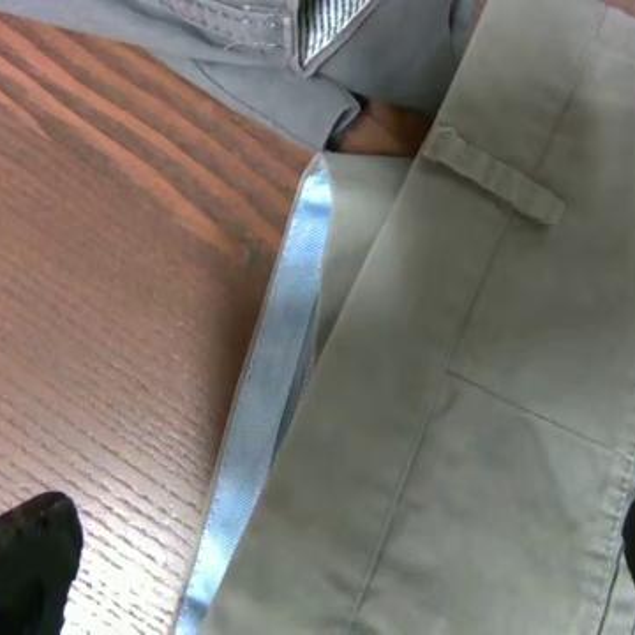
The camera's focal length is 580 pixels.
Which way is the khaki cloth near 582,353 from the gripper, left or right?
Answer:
right
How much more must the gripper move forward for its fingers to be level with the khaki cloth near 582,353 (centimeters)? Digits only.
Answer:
9.5
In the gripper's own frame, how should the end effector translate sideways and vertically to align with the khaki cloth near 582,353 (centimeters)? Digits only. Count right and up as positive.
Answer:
(7.6, -2.2)
